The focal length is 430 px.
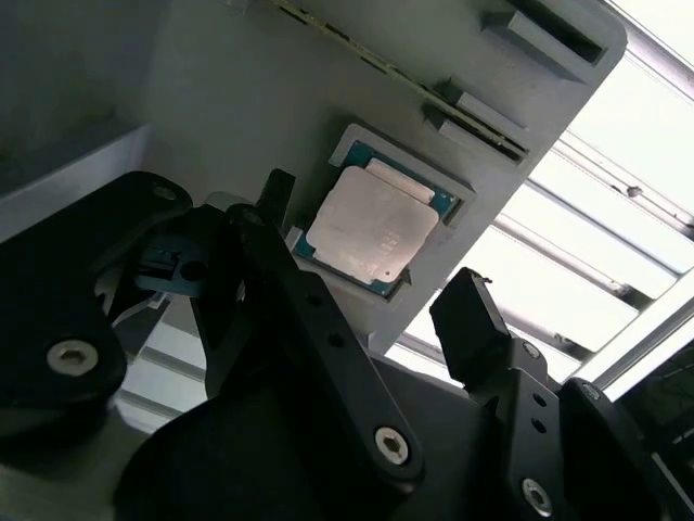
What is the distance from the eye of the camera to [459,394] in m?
0.093

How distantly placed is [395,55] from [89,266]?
0.126 metres

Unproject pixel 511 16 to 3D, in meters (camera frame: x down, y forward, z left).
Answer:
(-0.073, 0.129, -0.050)

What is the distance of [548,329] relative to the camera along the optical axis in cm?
22.1

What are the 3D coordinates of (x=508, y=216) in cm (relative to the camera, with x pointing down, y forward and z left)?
(-1.9, 19.0, -7.2)

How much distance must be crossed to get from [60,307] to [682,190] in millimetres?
227

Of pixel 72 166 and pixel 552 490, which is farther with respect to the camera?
pixel 72 166

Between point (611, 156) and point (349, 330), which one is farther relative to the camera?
point (611, 156)

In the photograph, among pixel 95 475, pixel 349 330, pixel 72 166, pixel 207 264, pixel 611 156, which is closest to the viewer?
pixel 95 475

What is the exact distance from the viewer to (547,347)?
22.6 cm

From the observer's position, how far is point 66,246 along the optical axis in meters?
0.073

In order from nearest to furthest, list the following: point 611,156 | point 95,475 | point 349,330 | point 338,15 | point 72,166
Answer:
point 95,475, point 349,330, point 72,166, point 338,15, point 611,156

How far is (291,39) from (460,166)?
80 millimetres

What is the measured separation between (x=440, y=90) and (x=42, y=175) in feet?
0.431

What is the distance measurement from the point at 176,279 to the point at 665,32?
0.186m

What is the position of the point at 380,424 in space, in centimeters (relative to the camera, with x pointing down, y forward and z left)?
(2.5, 6.3, -0.5)

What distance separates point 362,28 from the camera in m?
0.149

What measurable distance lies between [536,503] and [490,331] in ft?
0.212

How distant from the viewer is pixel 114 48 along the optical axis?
15.4cm

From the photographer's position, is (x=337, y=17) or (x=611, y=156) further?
(x=611, y=156)

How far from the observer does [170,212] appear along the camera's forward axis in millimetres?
95

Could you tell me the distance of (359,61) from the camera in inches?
6.09

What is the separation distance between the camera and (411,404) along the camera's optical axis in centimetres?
8.1
